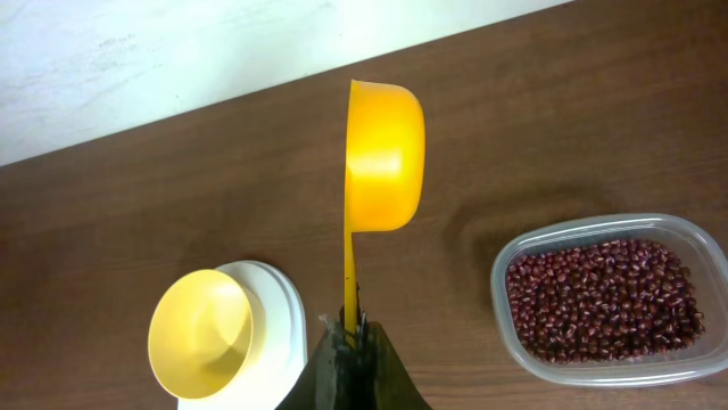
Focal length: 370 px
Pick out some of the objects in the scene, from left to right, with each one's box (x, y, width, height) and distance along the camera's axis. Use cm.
yellow cup: [148, 270, 116, 130], 40.0 cm
clear plastic container: [491, 214, 237, 173], 25.5 cm

